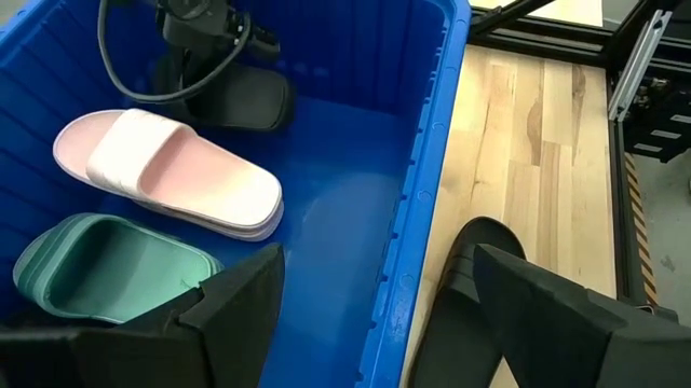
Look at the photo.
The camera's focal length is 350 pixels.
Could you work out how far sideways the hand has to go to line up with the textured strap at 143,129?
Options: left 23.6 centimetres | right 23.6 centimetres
left 23.6 centimetres
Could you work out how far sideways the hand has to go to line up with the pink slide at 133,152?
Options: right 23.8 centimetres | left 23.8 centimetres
left 23.8 centimetres
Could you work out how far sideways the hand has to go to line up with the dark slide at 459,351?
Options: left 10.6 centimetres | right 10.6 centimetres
right 10.6 centimetres
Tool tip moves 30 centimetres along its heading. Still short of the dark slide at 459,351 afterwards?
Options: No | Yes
No
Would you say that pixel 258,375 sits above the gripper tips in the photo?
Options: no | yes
no
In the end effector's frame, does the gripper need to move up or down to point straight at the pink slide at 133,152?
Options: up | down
down
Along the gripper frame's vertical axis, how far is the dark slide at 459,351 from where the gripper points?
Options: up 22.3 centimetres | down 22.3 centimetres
down 22.3 centimetres
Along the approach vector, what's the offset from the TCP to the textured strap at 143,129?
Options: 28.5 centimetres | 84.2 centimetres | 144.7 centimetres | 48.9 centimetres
28.5 centimetres
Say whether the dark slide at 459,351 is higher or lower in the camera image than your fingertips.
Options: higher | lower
lower
